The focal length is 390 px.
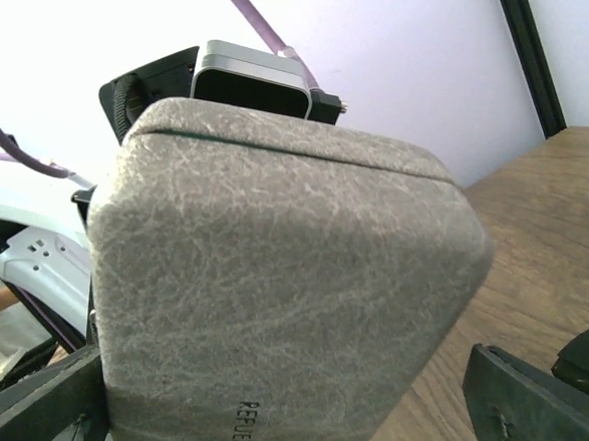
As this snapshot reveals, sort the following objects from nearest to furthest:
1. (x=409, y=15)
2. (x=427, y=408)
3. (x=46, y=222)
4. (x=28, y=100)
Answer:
(x=46, y=222), (x=427, y=408), (x=28, y=100), (x=409, y=15)

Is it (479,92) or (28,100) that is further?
(479,92)

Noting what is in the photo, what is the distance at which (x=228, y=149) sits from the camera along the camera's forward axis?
0.062 meters

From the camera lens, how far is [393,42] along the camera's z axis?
0.710 metres

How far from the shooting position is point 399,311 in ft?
0.225

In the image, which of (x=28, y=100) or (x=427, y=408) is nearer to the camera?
(x=427, y=408)

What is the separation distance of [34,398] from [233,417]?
0.039 meters

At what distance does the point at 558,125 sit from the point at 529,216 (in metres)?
0.341

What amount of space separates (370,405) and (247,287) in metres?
0.046

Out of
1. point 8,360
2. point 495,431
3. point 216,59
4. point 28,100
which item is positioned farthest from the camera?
point 8,360

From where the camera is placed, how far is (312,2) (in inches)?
26.36

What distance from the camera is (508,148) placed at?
80.2 cm

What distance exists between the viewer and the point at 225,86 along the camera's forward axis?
137 millimetres

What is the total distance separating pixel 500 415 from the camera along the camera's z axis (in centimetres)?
8.8

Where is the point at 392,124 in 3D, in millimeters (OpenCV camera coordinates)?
(186, -181, 748)

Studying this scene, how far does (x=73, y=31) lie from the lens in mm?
606

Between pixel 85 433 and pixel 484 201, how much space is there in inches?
27.06

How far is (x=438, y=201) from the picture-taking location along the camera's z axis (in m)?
0.065

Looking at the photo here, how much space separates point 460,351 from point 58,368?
41.9cm

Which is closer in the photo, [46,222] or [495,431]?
[495,431]

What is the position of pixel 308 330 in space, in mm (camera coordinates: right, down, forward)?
(2, 19, 69)

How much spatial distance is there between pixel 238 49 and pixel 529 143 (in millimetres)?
836

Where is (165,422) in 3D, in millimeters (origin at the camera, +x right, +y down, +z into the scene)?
(-29, 45, 85)
